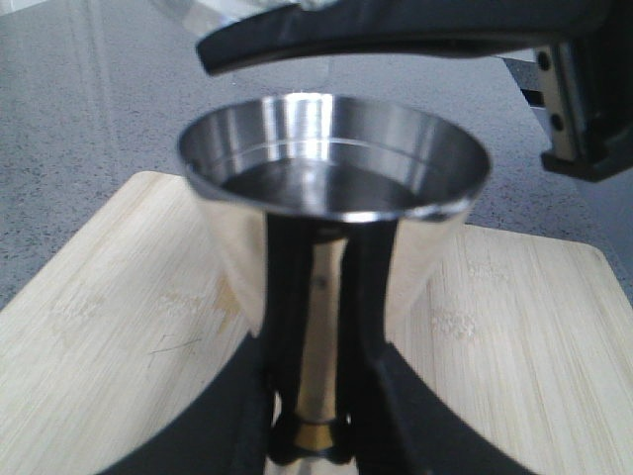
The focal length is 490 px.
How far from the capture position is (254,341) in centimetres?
9.8

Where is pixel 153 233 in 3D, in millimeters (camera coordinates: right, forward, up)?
(-84, 251, -8)

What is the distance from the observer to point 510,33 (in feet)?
0.278

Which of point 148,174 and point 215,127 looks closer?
point 215,127

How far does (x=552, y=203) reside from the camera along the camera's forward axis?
0.355 metres

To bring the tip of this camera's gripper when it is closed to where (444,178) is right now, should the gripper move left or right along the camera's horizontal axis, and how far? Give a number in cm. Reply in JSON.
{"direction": "right", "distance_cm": 2.2}

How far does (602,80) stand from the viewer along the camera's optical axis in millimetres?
105

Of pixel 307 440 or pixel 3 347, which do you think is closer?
pixel 307 440

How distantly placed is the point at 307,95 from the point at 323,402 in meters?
0.055

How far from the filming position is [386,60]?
607 millimetres

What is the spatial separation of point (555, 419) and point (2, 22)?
66.5 cm

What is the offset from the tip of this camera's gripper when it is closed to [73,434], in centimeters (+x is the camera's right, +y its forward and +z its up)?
(-7.9, 4.3, -3.7)

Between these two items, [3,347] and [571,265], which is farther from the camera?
[571,265]

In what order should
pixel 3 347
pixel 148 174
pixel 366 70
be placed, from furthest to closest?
1. pixel 366 70
2. pixel 148 174
3. pixel 3 347

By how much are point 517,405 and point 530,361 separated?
0.99 inches

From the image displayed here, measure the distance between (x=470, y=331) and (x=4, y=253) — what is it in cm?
23.4

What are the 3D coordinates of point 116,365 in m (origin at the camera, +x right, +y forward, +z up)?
(-0.075, 0.183, -0.055)

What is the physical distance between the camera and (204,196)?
0.199 ft

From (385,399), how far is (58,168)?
0.311 meters

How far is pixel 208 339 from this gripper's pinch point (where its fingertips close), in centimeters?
9.4

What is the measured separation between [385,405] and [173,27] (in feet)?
2.093

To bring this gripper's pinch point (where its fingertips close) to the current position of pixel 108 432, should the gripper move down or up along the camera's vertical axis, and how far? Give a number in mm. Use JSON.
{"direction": "down", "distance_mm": 38}

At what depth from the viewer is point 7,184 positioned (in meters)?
0.305

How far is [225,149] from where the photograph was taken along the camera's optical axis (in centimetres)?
7.8

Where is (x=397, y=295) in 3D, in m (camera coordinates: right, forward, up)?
(0.011, 0.068, -0.011)

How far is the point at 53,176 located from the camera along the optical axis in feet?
1.042

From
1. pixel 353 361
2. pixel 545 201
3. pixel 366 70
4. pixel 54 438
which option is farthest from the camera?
pixel 366 70
